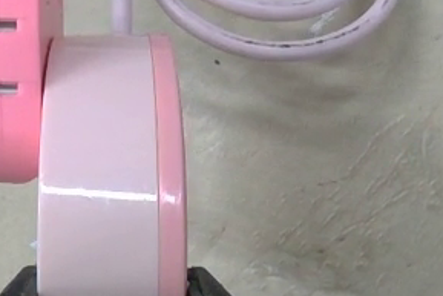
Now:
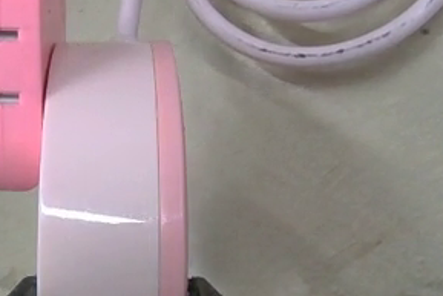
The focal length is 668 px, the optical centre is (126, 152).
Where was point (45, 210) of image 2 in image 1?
moved
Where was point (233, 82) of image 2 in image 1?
hidden
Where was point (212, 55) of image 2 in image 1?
hidden
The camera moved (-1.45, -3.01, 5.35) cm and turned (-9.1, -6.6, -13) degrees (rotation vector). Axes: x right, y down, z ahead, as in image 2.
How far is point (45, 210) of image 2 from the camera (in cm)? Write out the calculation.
In image 1: it moved, so can't triangulate
Depth ≈ 12.2 cm
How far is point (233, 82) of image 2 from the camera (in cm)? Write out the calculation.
In image 1: hidden, so can't triangulate
Depth ≈ 24.9 cm
